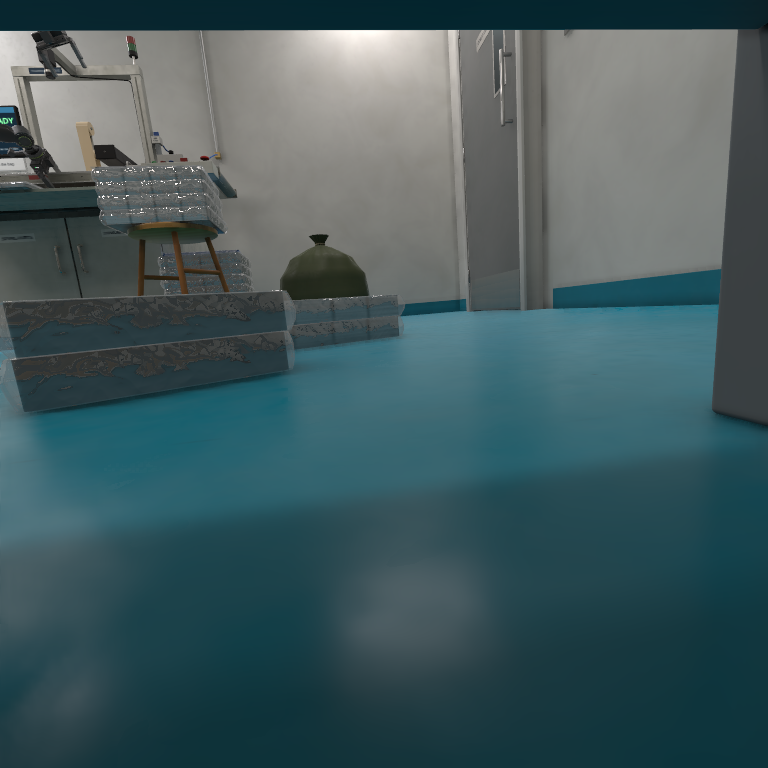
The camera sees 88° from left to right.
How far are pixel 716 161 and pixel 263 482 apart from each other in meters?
1.534

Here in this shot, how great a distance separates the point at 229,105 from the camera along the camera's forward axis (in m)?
2.963

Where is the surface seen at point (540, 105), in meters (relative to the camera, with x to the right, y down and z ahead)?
(0.761, -1.354, 1.938)

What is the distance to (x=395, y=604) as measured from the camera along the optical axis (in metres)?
0.087

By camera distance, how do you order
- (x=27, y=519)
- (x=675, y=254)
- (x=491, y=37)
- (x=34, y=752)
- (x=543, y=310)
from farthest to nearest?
(x=491, y=37) → (x=543, y=310) → (x=675, y=254) → (x=27, y=519) → (x=34, y=752)

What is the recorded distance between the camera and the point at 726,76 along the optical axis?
1.075m

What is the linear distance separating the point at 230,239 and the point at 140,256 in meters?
1.703

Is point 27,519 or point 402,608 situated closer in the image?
point 402,608

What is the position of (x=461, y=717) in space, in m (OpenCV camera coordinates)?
(0.012, 0.052, 0.062)

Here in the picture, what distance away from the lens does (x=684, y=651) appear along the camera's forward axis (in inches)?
2.77

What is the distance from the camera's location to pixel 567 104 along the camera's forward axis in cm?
174.7

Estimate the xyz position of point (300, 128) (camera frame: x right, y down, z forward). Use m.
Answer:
(-0.639, -1.955, 3.051)

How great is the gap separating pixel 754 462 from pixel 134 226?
1769mm

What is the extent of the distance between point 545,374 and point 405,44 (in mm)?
3752

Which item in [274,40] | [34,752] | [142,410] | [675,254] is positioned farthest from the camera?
[274,40]

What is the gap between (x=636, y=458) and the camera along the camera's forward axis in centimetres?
15.2

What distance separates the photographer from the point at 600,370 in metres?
0.329

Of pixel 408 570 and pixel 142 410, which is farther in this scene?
pixel 142 410

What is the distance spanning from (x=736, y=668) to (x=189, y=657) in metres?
0.098

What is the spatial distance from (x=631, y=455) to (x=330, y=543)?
0.121 m

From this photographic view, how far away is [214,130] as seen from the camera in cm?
295.7

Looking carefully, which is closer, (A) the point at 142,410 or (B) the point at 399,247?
(A) the point at 142,410

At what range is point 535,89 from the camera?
192.3cm
